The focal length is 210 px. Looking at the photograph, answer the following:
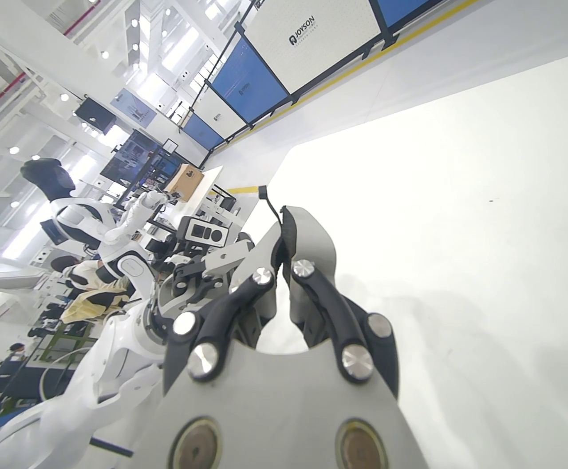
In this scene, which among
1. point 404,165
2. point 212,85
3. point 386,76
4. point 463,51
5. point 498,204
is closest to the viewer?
point 498,204

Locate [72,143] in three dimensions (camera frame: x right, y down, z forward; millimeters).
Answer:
(-4384, -1640, 3998)

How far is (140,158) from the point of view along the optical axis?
4.094 meters

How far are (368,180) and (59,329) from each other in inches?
182.38

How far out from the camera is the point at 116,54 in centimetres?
390.9

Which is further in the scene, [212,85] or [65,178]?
[212,85]

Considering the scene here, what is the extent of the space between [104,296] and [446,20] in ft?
13.182

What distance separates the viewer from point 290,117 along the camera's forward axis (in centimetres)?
258.9

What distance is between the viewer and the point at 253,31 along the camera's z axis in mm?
2368

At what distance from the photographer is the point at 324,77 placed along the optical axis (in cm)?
241.9

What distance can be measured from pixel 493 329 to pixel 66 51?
19.164ft

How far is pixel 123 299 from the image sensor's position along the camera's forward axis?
7.560 feet

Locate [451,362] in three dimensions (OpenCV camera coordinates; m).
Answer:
(0.164, 0.138, 0.200)

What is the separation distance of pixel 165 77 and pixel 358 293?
229.58 inches

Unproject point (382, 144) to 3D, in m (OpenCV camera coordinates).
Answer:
(0.197, -0.164, 0.415)

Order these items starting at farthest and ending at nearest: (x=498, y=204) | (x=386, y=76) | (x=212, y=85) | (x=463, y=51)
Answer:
1. (x=212, y=85)
2. (x=386, y=76)
3. (x=463, y=51)
4. (x=498, y=204)

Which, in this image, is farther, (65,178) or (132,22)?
(132,22)

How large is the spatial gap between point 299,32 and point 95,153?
470.3 cm

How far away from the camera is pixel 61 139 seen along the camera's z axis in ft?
12.886

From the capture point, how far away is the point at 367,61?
1.940 metres

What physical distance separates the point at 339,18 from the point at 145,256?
2.689m

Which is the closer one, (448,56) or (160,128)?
(448,56)

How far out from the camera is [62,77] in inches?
134.34
